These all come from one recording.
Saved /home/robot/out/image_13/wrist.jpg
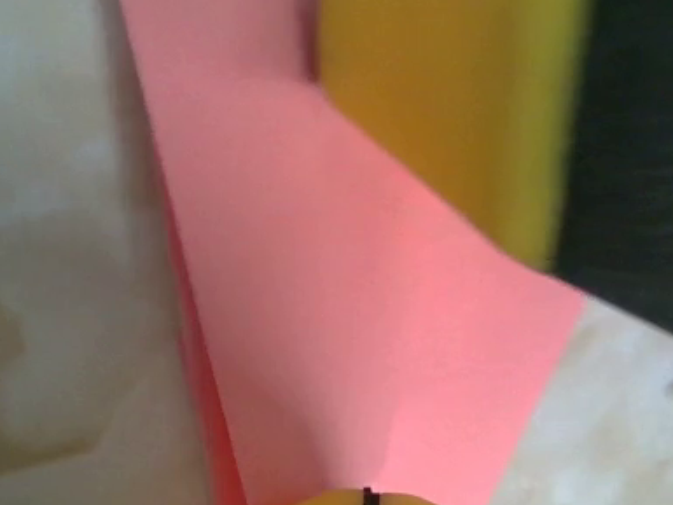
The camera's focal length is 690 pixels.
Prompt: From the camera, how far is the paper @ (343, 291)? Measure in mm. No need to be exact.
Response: About 101 millimeters.

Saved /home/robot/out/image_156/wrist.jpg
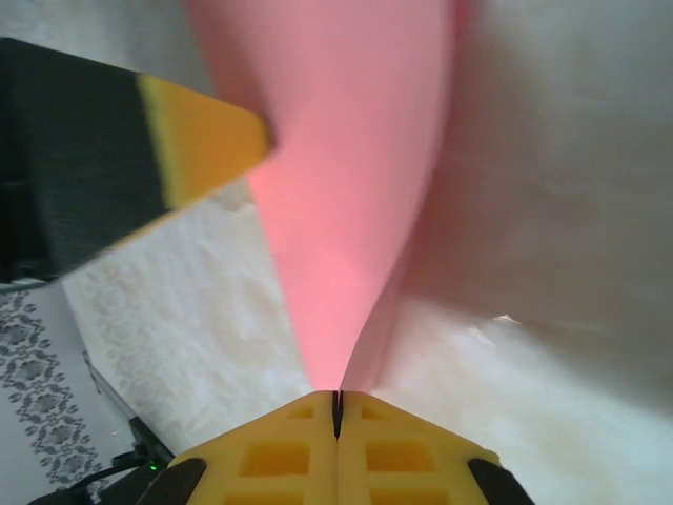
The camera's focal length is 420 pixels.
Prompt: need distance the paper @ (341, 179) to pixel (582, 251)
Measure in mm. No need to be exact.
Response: About 65 millimeters.

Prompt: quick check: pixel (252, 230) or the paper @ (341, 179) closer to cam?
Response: The paper @ (341, 179).

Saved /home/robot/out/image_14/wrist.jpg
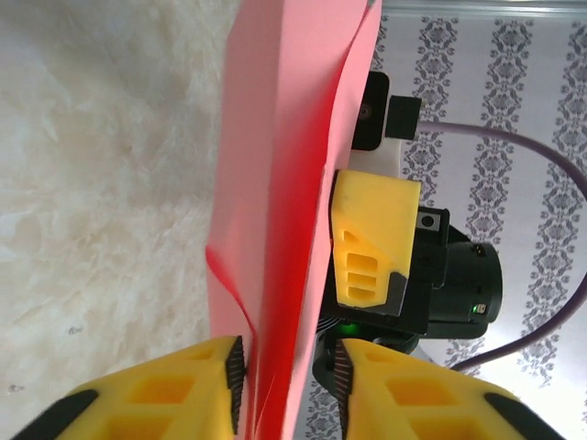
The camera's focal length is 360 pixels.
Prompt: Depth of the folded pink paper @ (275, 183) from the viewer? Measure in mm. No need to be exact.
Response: About 93 millimeters.

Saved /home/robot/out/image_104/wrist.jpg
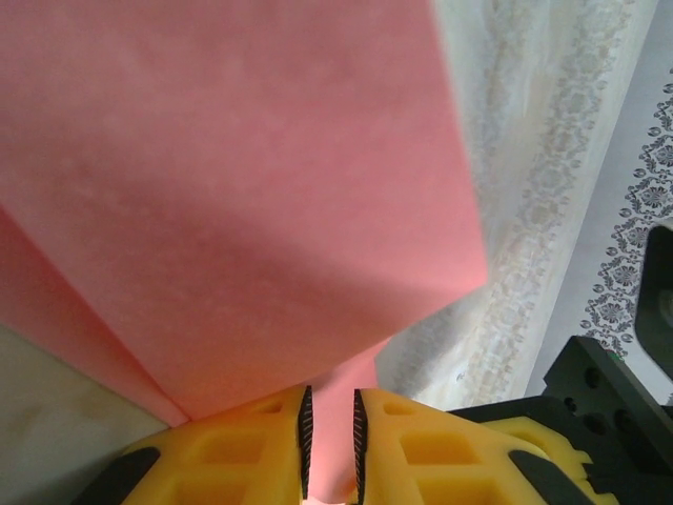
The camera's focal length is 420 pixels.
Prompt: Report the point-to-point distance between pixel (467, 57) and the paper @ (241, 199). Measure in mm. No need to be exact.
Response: About 95 millimeters.

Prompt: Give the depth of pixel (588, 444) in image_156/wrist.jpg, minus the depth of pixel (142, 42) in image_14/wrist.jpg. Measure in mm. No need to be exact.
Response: -223 millimeters.

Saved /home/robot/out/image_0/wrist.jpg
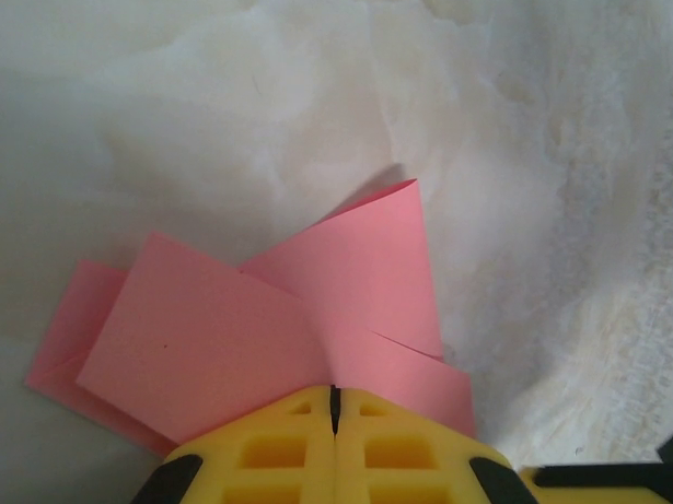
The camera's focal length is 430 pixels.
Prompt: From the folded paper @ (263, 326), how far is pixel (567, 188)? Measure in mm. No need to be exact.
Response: About 140 millimeters.

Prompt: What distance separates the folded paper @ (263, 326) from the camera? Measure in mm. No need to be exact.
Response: About 76 millimeters.

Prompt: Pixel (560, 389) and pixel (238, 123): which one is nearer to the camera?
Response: Pixel (238, 123).

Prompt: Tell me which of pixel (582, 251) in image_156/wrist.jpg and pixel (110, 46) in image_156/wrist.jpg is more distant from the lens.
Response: Pixel (110, 46) in image_156/wrist.jpg.

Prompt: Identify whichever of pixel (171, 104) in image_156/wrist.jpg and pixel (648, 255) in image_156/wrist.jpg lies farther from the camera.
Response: Pixel (171, 104) in image_156/wrist.jpg.

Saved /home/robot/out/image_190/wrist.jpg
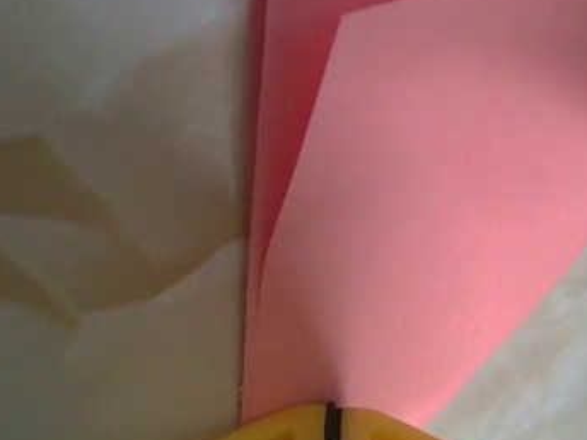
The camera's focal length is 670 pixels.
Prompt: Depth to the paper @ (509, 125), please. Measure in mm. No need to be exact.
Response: About 87 millimeters.

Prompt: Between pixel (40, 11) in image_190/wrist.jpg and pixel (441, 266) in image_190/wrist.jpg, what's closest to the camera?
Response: Pixel (40, 11) in image_190/wrist.jpg.

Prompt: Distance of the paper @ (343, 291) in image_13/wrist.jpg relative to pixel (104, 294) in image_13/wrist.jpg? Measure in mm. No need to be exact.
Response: About 34 millimeters.

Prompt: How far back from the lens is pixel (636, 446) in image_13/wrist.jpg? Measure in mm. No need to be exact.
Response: About 156 millimeters.

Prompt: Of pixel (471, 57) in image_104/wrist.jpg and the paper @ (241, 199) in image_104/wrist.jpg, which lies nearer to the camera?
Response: The paper @ (241, 199) in image_104/wrist.jpg.

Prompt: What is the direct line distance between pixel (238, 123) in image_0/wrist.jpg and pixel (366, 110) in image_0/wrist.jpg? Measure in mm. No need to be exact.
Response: About 30 millimeters.

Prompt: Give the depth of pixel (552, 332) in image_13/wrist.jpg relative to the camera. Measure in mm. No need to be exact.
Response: About 130 millimeters.

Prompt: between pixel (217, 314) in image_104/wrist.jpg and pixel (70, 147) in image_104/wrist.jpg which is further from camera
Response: Pixel (217, 314) in image_104/wrist.jpg.

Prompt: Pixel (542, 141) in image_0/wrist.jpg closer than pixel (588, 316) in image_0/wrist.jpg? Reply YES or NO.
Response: YES.

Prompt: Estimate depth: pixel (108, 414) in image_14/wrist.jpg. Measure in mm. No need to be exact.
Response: About 58 millimeters.

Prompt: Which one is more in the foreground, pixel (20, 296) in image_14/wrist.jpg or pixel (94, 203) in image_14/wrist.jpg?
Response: Pixel (20, 296) in image_14/wrist.jpg.

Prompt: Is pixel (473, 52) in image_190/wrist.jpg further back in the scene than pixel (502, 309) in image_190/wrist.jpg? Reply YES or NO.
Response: NO.

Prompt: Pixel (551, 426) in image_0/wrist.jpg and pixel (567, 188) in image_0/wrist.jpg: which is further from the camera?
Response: Pixel (551, 426) in image_0/wrist.jpg.

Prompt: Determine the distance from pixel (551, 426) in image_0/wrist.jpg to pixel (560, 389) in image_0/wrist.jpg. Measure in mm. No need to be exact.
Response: About 18 millimeters.

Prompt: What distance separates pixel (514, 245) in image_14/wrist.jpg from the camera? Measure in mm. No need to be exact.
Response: About 683 millimeters.

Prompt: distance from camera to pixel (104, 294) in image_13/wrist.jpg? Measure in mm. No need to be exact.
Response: About 82 millimeters.

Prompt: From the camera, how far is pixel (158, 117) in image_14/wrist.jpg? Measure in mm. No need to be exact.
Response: About 357 millimeters.

